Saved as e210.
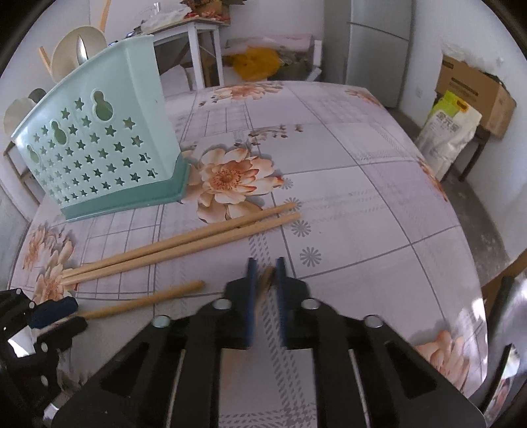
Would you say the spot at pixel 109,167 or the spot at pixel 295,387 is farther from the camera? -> The spot at pixel 109,167.
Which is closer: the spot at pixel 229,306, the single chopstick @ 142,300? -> The spot at pixel 229,306.
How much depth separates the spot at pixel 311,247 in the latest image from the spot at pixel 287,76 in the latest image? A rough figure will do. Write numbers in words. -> One hundred twenty-seven centimetres.
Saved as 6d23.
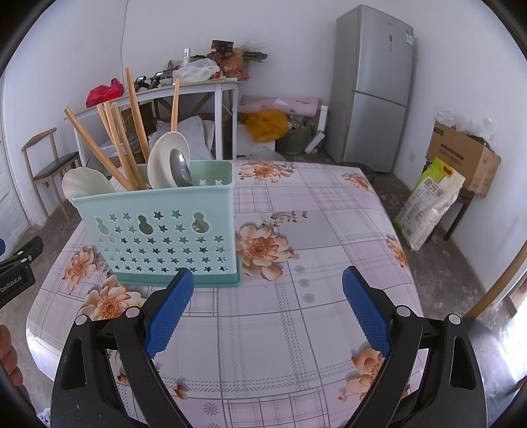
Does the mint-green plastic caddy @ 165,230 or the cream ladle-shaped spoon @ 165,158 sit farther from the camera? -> The mint-green plastic caddy.
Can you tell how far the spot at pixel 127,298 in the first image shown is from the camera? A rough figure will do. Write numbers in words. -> Eleven centimetres.
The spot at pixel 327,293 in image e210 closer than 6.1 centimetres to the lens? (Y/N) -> N.
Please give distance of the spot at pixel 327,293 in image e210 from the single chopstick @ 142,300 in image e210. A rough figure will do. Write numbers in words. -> Twelve centimetres.
